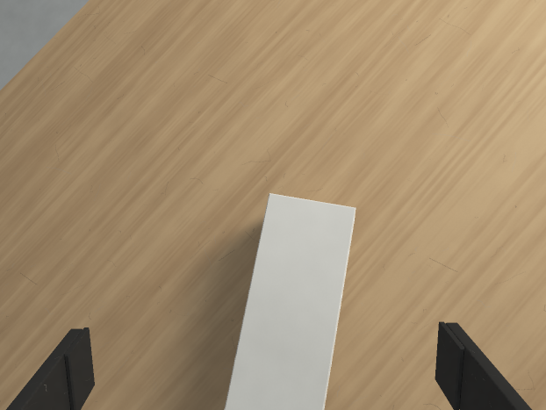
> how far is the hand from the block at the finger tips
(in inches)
3.7 inches
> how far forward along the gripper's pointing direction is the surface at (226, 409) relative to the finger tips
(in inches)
2.8 inches
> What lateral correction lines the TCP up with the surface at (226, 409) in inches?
0.7 inches to the left
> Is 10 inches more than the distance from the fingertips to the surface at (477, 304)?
yes
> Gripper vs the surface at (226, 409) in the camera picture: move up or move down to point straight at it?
down
